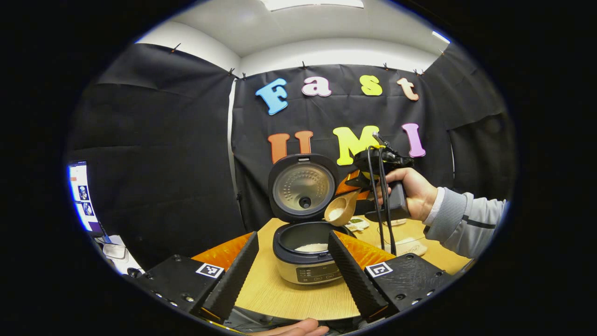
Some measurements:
What's the distance from my viewpoint to the rice cooker @ (305,261)?
[A] 25 cm
[B] 11 cm
A
What's the distance from my viewpoint to the surface at (213,258)?
[A] 12 cm
[B] 8 cm
B
What's the distance from my viewpoint to the surface at (270,143)?
[A] 210 cm
[B] 100 cm
[C] 47 cm
[D] 441 cm
B
What's the distance from my viewpoint to the surface at (205,72)?
[A] 34 cm
[B] 69 cm
B
What's the distance from my viewpoint to the surface at (224,112)?
[A] 59 cm
[B] 91 cm
B
What's the distance from my viewpoint to the surface at (248,130)?
[A] 162 cm
[B] 259 cm
[C] 101 cm
C
The surface at (292,105): less than 50 cm from camera?
[A] No
[B] Yes
A
